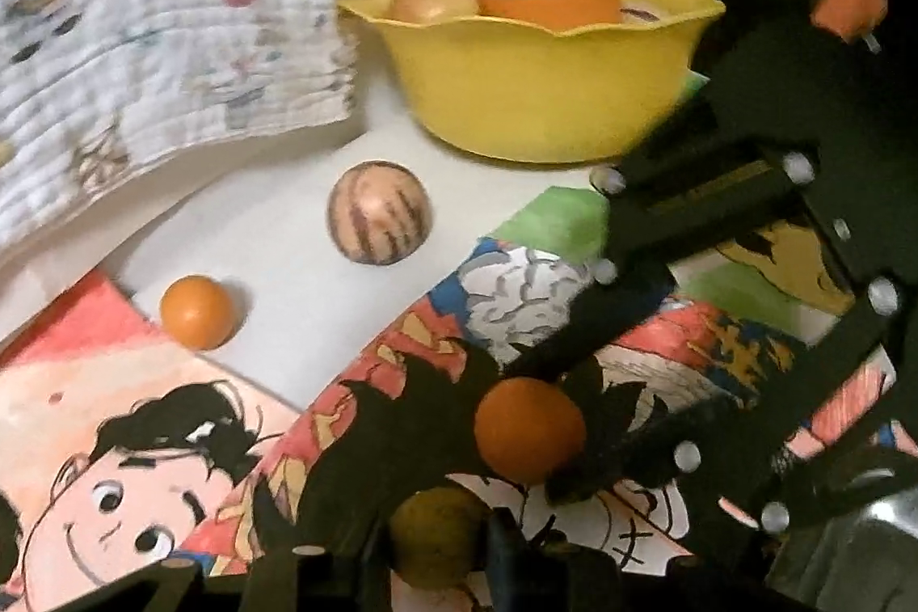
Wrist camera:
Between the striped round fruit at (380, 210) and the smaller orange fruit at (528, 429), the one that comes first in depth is the smaller orange fruit.
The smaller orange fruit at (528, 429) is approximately three centimetres in width.
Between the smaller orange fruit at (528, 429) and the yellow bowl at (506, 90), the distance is nineteen centimetres.
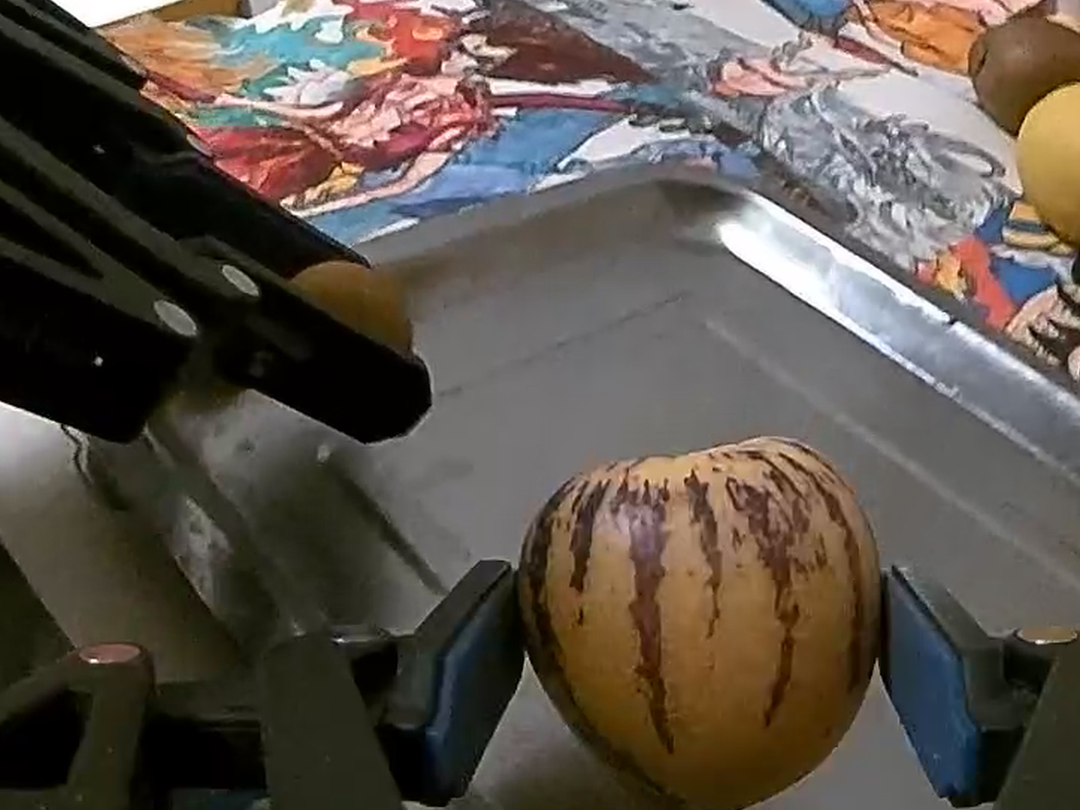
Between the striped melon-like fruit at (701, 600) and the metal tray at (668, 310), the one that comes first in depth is the striped melon-like fruit.
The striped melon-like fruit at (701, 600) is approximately four centimetres in width.
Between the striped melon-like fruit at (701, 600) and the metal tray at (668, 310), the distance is seventeen centimetres.
